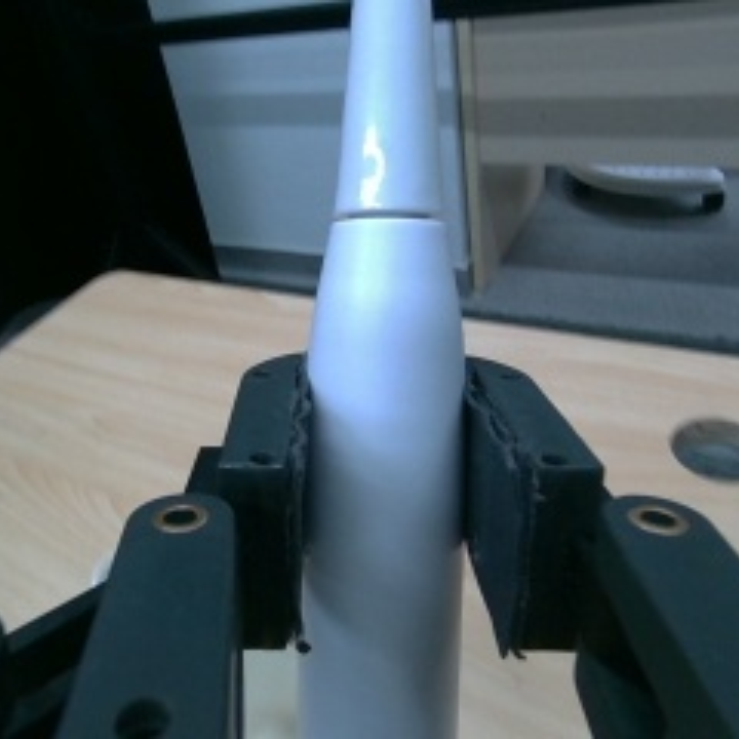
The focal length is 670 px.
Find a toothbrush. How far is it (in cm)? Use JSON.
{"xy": [386, 358], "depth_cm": 9.0}
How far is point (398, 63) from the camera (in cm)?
9.3
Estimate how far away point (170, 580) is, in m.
0.061
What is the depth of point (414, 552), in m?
0.093
